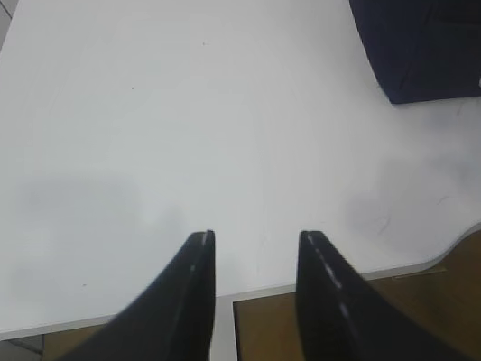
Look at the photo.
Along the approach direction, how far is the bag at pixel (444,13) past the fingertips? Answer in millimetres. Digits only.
226

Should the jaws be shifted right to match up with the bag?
Yes

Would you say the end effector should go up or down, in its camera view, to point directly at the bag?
up

